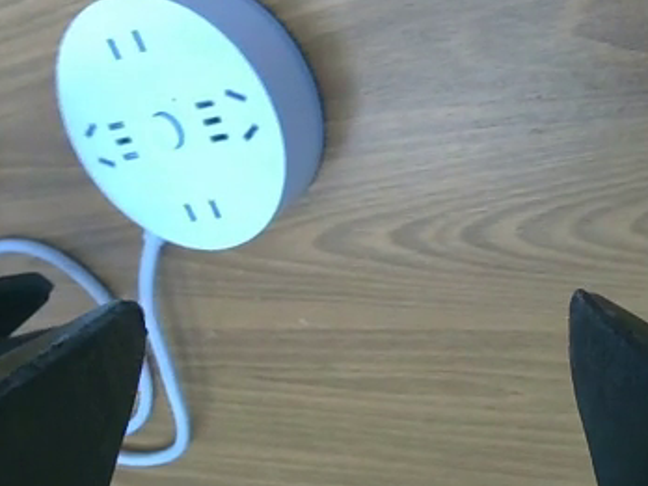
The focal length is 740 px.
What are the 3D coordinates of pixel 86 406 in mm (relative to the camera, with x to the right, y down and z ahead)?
(-39, 27, 124)

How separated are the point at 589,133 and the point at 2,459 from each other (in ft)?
0.617

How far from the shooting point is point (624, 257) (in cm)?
24.1

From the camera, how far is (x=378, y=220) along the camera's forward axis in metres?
0.283

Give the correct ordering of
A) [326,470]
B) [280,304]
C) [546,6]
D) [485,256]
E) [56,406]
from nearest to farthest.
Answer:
[56,406], [546,6], [485,256], [280,304], [326,470]

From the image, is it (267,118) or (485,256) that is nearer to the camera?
(267,118)

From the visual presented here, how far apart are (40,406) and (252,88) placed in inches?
6.01

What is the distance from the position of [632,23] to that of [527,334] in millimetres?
123

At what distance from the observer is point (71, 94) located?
11.15 inches

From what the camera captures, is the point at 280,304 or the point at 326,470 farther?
the point at 326,470

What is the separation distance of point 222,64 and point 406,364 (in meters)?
0.149

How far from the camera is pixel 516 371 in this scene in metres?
0.289

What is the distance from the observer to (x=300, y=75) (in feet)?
0.830

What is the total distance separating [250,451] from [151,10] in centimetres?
24.9

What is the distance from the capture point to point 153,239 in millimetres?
338

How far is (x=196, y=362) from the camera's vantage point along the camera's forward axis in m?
0.385

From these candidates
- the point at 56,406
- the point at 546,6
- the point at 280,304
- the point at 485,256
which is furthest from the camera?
the point at 280,304

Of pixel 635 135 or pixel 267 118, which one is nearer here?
pixel 635 135

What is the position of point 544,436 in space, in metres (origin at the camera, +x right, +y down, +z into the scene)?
(0.091, 0.080, 0.300)

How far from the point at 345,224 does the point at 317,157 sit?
3.2 centimetres

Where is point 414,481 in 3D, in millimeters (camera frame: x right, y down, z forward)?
(44, 114, 353)

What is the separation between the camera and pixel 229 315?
35.4 centimetres

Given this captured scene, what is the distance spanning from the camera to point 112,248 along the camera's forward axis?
1.211 feet
